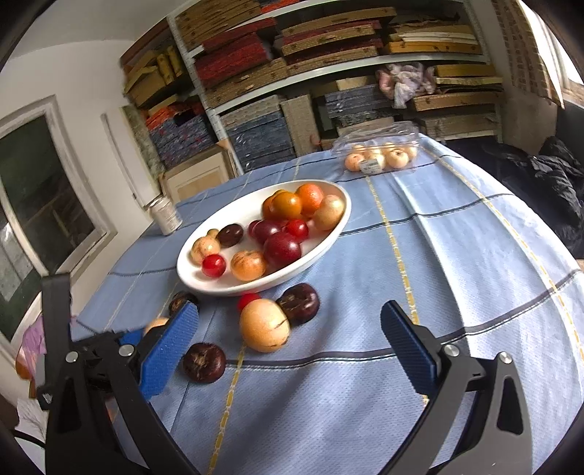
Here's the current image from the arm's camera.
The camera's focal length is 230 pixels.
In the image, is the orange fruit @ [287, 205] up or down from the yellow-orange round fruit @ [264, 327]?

up

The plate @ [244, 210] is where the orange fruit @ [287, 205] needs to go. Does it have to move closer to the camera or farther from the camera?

farther

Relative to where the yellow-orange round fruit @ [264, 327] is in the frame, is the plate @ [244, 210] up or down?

up

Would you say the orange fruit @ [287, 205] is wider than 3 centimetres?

Yep.

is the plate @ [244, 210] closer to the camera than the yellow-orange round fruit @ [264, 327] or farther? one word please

farther

